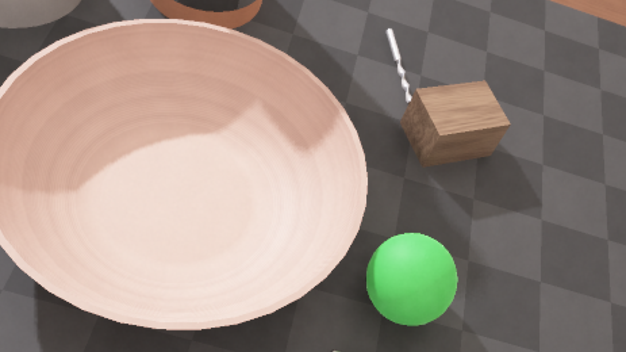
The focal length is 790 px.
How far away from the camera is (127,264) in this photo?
36.1cm

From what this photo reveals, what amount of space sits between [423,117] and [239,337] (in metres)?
0.16

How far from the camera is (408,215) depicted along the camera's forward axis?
416 mm

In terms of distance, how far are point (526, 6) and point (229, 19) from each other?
0.22 meters

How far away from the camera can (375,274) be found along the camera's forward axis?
0.36m

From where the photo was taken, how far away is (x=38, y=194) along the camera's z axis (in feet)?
1.18

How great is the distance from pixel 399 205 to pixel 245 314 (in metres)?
0.13

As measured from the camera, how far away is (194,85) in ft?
1.36

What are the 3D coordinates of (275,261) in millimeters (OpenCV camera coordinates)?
(-17, 40, 369)

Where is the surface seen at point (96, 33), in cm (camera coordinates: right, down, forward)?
(-10.4, -6.9, 38.9)

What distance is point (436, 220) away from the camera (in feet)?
1.37

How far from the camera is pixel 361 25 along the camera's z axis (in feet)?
1.62

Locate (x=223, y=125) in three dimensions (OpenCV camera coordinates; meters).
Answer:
(-0.046, -0.026, 0.416)

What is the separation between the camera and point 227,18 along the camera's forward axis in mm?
458

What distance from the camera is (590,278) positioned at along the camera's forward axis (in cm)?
41.8
